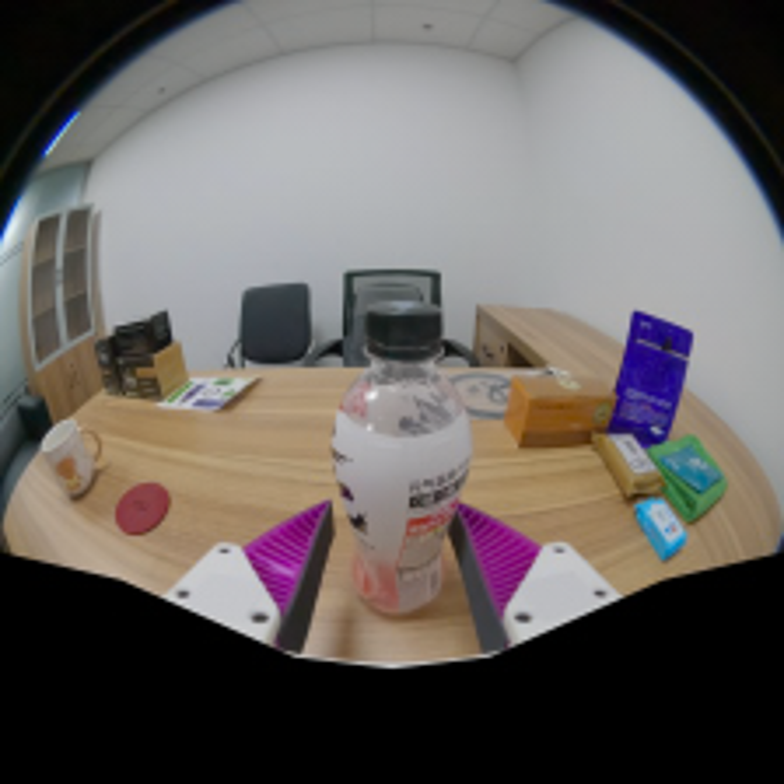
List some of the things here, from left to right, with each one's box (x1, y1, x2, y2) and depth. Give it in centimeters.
brown cardboard box: [116, 343, 189, 399], 45.8 cm
black office chair: [228, 284, 315, 368], 138.2 cm
black office chair: [304, 270, 480, 368], 113.6 cm
wooden cabinet: [472, 304, 546, 368], 107.5 cm
brown cardboard box: [504, 374, 616, 448], 34.7 cm
brown snack packet: [592, 434, 665, 497], 25.6 cm

